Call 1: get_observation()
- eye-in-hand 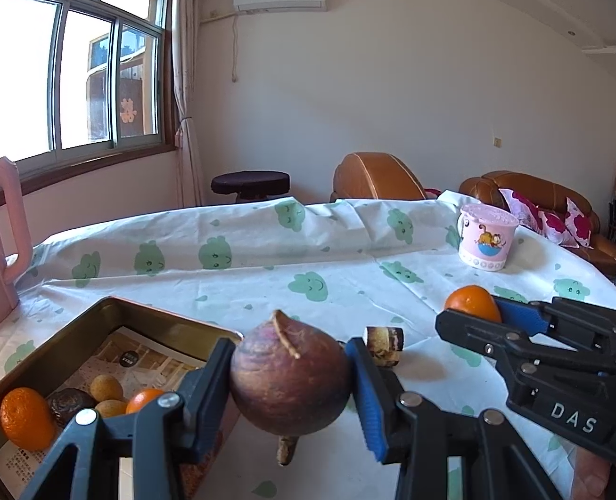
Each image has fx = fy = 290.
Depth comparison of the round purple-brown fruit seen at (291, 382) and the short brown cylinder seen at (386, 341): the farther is the short brown cylinder.
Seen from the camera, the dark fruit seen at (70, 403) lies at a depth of 4.8 inches.
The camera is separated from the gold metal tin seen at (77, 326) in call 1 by 6.9 inches.
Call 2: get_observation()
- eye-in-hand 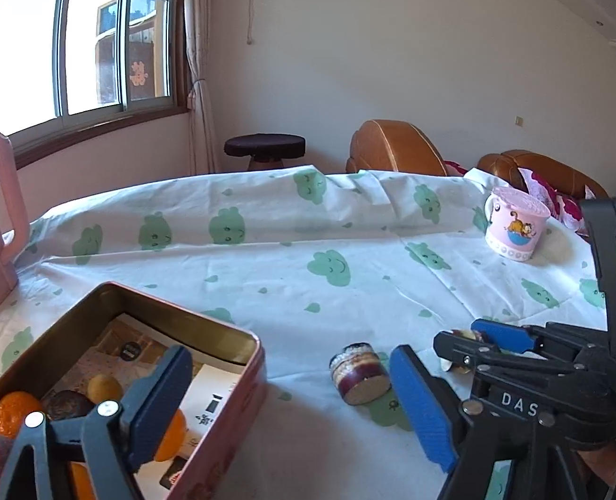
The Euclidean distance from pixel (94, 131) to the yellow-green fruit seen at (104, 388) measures 58.2 inches.
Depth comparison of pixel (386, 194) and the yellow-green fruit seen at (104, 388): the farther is pixel (386, 194).
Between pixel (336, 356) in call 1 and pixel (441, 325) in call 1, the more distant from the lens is pixel (441, 325) in call 1.
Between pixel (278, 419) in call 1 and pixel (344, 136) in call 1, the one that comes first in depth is pixel (278, 419) in call 1.
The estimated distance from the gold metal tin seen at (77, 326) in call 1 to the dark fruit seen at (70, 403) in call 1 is 2.9 inches.
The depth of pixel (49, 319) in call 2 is 7.7 inches.
